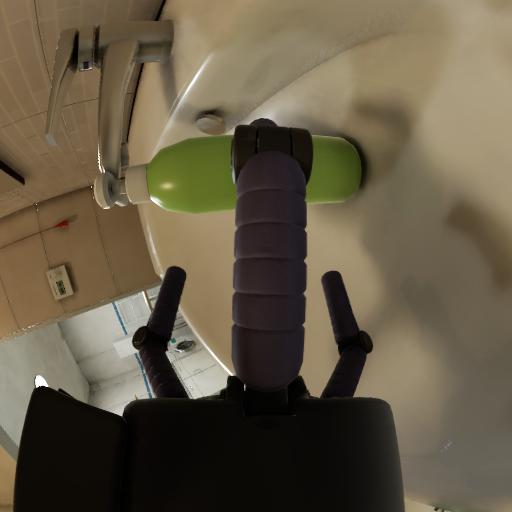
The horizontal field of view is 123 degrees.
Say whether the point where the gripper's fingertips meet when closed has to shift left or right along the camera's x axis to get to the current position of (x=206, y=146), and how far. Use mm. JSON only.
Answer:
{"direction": "left", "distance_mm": 30}

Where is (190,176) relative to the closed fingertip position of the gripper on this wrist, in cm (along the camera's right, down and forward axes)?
(-3.8, -3.6, -0.1)

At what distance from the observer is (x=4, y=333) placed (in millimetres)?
552

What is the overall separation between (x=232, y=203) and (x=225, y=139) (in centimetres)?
4.2

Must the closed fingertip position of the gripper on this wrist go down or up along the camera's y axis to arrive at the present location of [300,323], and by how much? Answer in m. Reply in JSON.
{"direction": "down", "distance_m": 0.021}

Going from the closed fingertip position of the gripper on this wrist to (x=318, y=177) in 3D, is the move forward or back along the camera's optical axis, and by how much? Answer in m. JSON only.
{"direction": "forward", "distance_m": 0.018}

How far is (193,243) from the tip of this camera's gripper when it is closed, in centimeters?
33.6

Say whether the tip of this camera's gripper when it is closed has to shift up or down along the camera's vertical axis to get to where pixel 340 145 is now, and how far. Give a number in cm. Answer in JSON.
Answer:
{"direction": "up", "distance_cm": 6.9}

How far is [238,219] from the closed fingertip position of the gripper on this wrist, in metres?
0.09

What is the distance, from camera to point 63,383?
284.4cm

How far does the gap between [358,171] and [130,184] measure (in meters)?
0.16

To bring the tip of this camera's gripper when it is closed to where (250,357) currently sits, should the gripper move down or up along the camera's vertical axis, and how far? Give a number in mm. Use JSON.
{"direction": "down", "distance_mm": 27}

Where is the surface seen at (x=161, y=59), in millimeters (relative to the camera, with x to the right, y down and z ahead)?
(-93, -193, 166)

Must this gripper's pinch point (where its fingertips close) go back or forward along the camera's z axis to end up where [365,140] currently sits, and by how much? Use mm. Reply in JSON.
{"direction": "forward", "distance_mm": 26}

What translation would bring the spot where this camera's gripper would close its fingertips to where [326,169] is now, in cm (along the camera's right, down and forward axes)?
(4.7, -4.8, 1.7)

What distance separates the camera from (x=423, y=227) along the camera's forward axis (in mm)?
129

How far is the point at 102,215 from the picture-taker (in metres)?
0.80

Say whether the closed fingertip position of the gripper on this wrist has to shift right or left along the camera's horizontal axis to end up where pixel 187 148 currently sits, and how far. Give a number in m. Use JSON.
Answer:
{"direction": "left", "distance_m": 0.041}

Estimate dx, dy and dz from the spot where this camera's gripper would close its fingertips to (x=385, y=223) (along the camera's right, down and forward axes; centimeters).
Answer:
(9.7, -1.5, 3.0)
